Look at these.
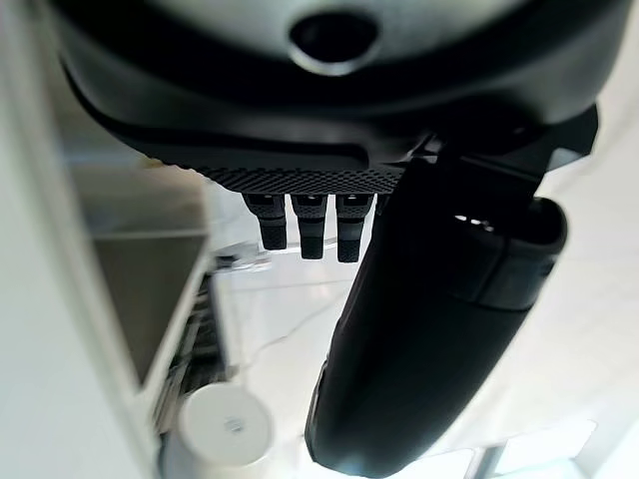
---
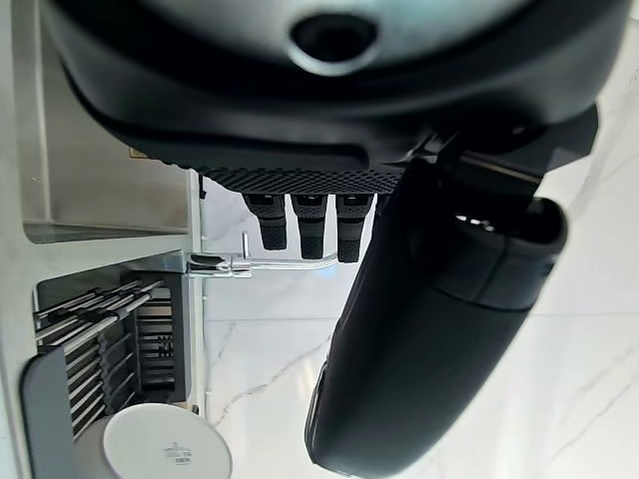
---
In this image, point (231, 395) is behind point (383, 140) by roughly 578 millimetres.
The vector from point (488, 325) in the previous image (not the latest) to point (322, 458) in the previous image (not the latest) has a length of 65 millimetres.
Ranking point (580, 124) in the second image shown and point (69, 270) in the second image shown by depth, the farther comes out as point (69, 270) in the second image shown.
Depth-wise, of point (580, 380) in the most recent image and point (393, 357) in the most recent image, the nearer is point (393, 357) in the most recent image.
